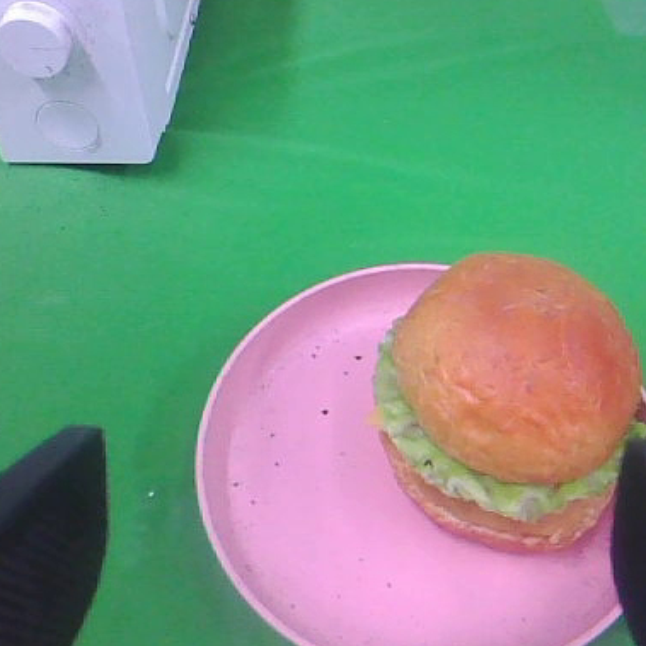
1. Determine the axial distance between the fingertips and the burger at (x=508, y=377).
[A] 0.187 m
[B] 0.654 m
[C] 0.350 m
[A] 0.187 m
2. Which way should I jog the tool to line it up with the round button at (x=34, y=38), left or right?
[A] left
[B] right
[A] left
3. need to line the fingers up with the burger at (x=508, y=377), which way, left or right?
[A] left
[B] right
[B] right
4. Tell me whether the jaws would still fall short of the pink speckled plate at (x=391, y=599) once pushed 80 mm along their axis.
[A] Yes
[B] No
[A] Yes
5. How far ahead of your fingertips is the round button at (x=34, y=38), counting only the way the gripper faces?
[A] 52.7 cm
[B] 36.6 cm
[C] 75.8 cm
[B] 36.6 cm
